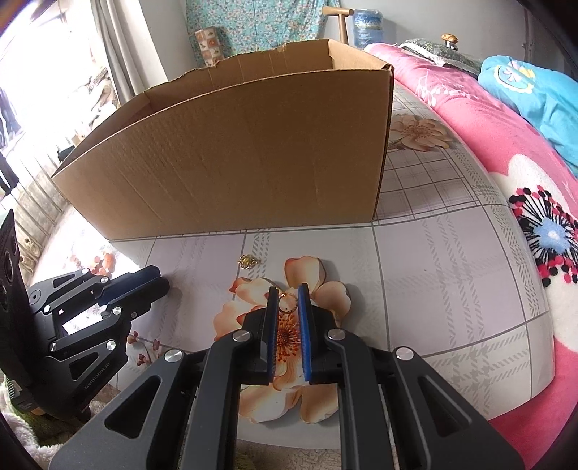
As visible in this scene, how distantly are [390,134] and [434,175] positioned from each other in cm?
8.7

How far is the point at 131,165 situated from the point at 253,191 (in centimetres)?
8.9

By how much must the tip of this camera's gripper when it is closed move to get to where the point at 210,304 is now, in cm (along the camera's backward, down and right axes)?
(-1.8, 1.1, -5.5)

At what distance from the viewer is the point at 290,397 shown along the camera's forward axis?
10.4 centimetres

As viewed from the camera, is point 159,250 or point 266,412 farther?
point 159,250

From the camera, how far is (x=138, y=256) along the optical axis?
0.619 ft

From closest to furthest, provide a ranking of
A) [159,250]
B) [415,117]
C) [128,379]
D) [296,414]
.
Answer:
[296,414] < [128,379] < [159,250] < [415,117]

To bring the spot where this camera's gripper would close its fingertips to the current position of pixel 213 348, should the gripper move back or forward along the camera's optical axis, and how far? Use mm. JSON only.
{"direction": "back", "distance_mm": 60}

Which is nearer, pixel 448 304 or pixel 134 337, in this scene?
pixel 448 304

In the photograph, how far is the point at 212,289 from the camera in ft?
0.507

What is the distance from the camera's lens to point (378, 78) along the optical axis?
0.074 meters

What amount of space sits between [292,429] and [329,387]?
0.111 feet

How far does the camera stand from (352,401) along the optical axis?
1.87 inches

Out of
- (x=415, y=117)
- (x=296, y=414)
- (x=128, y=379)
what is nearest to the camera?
(x=296, y=414)

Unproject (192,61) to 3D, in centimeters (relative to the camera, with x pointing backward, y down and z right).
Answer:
(-144.0, -165.8, -87.5)

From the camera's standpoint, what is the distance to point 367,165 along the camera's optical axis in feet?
0.385

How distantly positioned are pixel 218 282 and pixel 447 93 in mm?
447

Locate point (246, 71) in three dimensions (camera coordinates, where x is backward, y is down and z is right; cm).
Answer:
(-23.7, -23.0, -5.5)

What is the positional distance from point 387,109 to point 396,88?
13.01 inches

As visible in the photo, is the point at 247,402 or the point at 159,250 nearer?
the point at 247,402

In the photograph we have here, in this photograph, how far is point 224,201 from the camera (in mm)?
151

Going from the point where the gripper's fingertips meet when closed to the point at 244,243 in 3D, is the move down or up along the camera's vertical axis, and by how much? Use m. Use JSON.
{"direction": "up", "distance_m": 0.033}

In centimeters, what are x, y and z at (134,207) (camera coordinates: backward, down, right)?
(-15.8, -2.7, -13.1)

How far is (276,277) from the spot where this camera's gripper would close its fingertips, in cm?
2.5

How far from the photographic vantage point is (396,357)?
6.1cm

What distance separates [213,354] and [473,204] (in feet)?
0.663

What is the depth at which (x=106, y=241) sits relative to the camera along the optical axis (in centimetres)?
21.4
